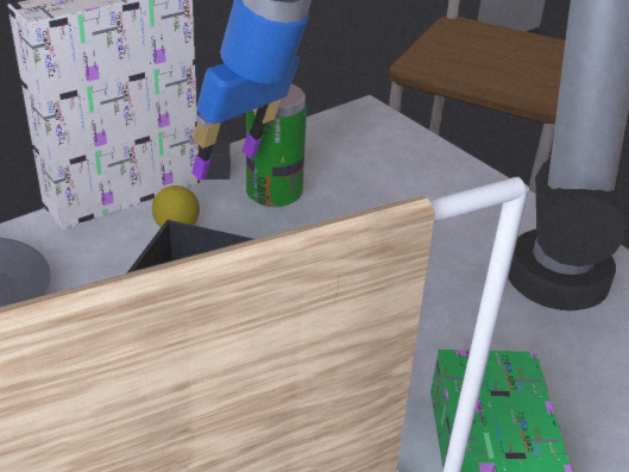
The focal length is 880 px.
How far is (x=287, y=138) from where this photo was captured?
104.7 centimetres

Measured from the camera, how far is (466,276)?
101.6cm

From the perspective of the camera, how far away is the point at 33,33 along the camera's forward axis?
903 millimetres

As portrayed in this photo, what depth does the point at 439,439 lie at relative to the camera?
81.0cm

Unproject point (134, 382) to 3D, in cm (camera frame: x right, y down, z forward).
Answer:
(-8.9, 7.3, 43.1)

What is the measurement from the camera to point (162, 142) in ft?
3.52

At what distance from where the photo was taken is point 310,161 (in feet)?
3.94

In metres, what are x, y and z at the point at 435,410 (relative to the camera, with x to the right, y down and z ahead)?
(0.116, 0.167, 0.833)

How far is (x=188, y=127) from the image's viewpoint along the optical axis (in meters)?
1.08

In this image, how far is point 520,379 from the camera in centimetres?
80.1

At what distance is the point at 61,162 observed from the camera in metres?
1.00

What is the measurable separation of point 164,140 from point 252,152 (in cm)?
12.3

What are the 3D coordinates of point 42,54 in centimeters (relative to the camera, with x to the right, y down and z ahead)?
(-28.5, -19.0, 91.9)
